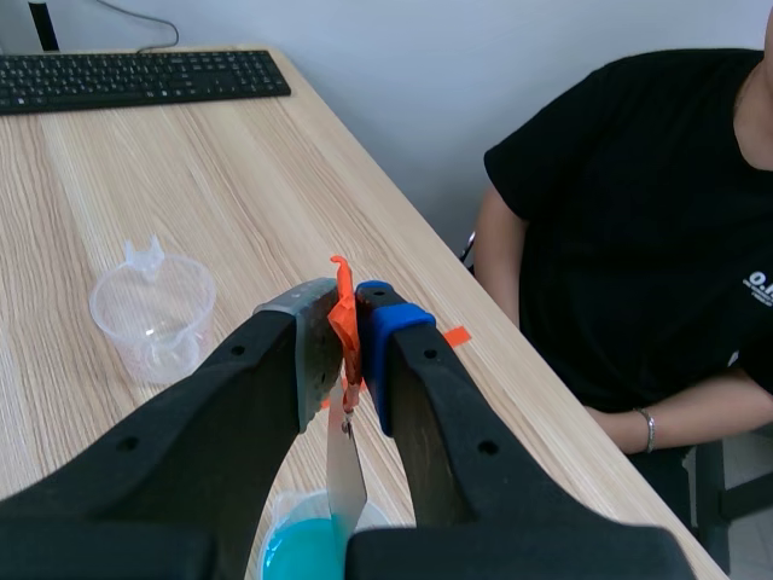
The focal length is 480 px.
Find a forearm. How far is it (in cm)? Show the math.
Pixel: (500, 230)
Opposite edges: (475, 253), (521, 257)
Span in the image = √((521 - 475)² + (257 - 253)²) = 46 px
True span ≈ 7.3 cm
Distance = focal length · true span / span in the image = 480 · 7.3 / 46 = 76.2 cm
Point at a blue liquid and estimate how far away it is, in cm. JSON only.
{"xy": [302, 552], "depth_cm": 34.6}
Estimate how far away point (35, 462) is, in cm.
36.2
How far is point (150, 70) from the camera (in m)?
0.686
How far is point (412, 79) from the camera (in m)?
0.862
